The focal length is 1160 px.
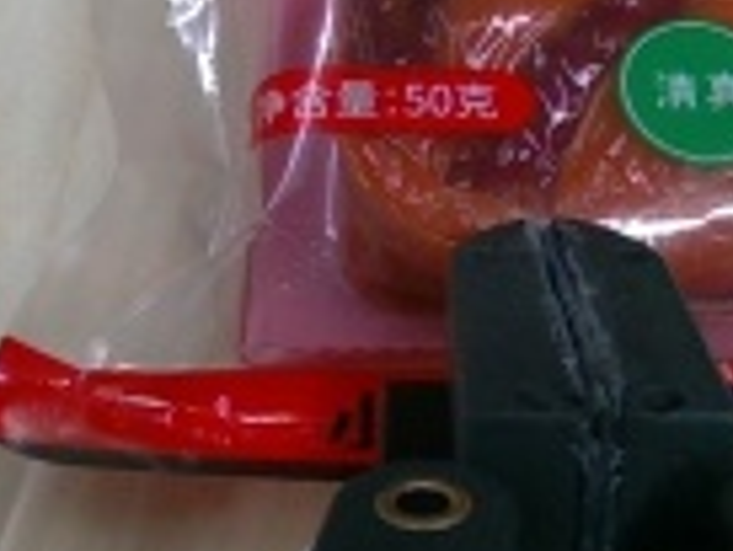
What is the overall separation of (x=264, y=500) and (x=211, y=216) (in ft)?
0.110

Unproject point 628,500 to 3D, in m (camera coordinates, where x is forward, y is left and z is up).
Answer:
(0.072, -0.017, -0.014)

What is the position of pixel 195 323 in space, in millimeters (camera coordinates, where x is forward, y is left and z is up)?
(107, 15, -4)

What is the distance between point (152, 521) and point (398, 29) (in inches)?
2.22

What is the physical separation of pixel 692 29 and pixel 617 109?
13 millimetres

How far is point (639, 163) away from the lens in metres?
0.108

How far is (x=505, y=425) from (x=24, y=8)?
0.104 meters

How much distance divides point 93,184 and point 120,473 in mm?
36

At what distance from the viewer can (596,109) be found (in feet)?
0.372

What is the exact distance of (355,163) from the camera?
0.099 m

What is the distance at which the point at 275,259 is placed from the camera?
101mm

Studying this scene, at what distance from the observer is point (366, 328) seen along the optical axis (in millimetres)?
100

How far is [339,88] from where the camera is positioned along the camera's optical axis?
4.24 inches

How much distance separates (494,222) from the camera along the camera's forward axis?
0.098 m

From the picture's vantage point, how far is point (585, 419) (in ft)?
0.234

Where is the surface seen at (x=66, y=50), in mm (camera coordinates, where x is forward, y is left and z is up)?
(148, 38, 29)

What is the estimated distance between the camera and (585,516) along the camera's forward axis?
72mm

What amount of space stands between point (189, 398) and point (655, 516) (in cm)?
4.0
